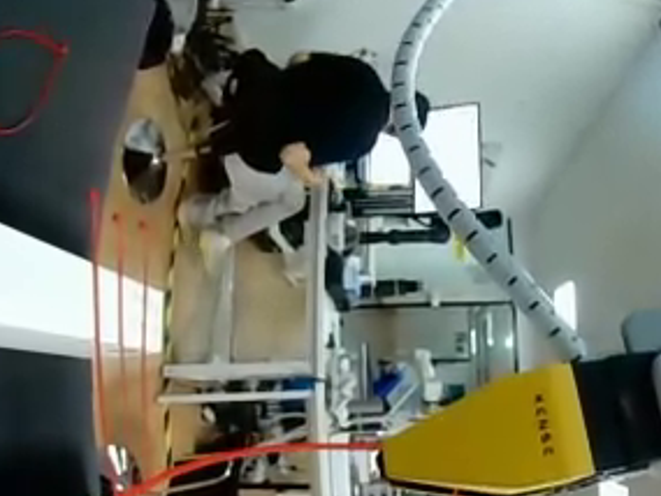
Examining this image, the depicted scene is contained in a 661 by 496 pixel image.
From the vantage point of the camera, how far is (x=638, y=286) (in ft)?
9.323

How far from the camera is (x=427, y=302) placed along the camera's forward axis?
5432 millimetres

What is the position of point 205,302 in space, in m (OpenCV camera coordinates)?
(-0.679, 0.261, 2.579)

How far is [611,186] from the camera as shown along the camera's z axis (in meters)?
3.396

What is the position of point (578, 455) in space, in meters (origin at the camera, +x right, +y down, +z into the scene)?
(0.052, 0.043, 0.087)

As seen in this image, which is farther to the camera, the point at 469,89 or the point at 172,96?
the point at 469,89

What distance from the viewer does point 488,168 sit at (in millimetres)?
4916

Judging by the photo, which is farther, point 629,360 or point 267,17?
point 267,17

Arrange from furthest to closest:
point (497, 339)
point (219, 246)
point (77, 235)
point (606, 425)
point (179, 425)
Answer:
point (497, 339), point (219, 246), point (179, 425), point (77, 235), point (606, 425)

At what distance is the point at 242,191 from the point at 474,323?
3920mm

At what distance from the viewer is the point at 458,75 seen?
3407 millimetres

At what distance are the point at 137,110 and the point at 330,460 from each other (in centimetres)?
168.3

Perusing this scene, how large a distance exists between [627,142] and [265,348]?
120.39 inches

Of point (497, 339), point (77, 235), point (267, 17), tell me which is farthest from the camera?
point (497, 339)

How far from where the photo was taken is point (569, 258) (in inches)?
173.89

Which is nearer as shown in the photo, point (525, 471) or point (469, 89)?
point (525, 471)

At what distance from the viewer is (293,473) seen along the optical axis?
11.698 ft

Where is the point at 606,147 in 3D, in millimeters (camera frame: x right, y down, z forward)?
(2133, -932, 3473)

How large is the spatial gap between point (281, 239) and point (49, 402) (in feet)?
9.630

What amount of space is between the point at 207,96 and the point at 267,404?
198.6 centimetres

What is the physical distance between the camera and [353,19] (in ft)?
9.403

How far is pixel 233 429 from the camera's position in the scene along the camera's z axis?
265.8 centimetres

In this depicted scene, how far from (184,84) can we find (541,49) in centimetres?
226.7
